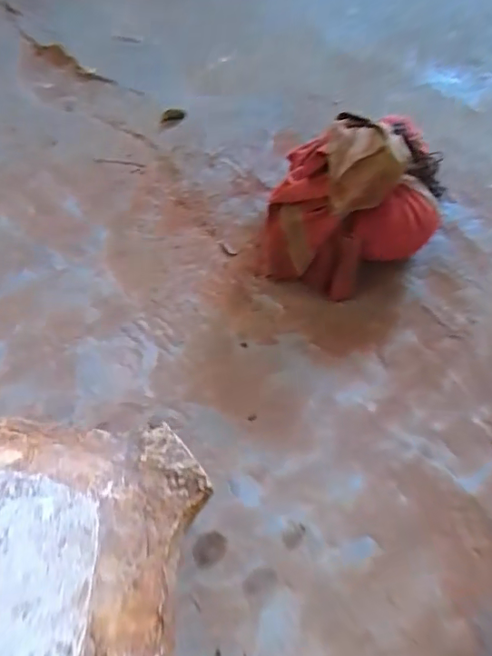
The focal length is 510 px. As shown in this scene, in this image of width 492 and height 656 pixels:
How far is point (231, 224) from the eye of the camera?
1.890 feet

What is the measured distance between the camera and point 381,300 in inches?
19.74

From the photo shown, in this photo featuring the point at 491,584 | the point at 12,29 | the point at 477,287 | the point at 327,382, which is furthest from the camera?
the point at 12,29

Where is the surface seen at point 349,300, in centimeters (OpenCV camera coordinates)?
(10.3, -2.8, 50.9)

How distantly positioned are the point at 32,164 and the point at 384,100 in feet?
1.562

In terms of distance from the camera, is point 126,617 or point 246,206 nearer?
point 126,617

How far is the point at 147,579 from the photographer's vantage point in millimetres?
292

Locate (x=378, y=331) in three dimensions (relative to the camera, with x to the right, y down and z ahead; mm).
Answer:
(125, 3, 483)

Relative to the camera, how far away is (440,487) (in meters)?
0.400

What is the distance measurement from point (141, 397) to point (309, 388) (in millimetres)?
149

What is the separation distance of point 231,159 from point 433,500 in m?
0.437

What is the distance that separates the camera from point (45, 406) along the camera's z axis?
0.447 meters

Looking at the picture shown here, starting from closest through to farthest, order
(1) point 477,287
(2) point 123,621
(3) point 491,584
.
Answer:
1. (2) point 123,621
2. (3) point 491,584
3. (1) point 477,287

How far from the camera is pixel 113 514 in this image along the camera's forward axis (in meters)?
0.301

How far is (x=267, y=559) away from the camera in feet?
1.225

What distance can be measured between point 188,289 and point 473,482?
31.0 cm

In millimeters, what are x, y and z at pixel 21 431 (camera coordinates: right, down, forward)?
(-149, 68, 338)

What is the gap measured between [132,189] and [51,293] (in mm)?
172

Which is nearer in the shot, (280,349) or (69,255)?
(280,349)

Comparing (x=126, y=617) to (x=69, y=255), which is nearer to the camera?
(x=126, y=617)

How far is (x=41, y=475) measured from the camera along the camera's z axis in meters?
0.307

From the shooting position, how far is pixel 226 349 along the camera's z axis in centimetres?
47.6

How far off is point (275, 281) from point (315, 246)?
0.056 meters
